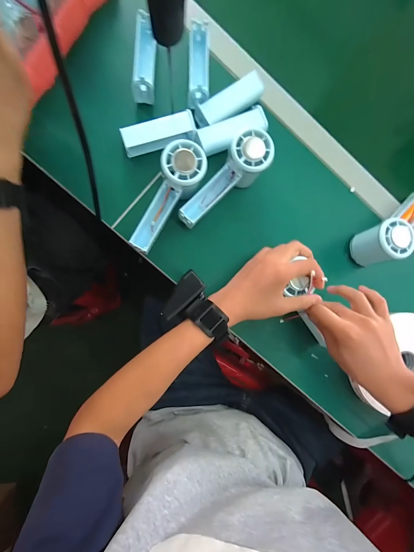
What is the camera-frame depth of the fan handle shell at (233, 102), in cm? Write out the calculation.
Opposite edges: (197, 123), (262, 82)
True span parallel to the image plane ≈ 11.2 cm
Apparent span = √((262 − 197)² + (123 − 82)²) = 77 px
Focal length ≈ 260 px
Depth = focal length × true span / apparent span = 260 × 11.2 / 77 = 37.8 cm
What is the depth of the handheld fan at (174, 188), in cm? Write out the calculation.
Opposite edges: (189, 139), (146, 254)
True span parallel to the image plane ≈ 16.3 cm
Apparent span = √((189 − 146)² + (254 − 139)²) = 123 px
Depth = focal length × true span / apparent span = 260 × 16.3 / 123 = 34.5 cm
